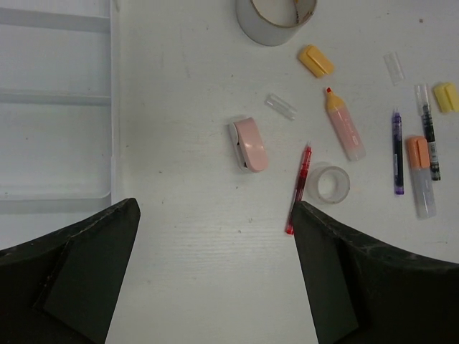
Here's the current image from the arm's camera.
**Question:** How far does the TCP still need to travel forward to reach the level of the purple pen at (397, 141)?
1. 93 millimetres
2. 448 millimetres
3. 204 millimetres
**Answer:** 3

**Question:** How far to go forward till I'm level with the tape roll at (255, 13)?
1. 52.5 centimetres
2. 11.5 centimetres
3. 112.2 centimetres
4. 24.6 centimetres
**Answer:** 4

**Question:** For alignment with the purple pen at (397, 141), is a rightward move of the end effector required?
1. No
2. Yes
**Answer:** 2

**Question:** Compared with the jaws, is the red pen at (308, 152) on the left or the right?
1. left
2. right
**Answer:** 2

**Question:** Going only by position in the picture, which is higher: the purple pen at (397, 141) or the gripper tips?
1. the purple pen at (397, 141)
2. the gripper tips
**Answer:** 1

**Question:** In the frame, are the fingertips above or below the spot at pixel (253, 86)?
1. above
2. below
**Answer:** 2

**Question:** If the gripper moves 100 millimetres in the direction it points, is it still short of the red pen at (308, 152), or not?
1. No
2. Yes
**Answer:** 2

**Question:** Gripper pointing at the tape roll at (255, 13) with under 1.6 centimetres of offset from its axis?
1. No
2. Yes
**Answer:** 1

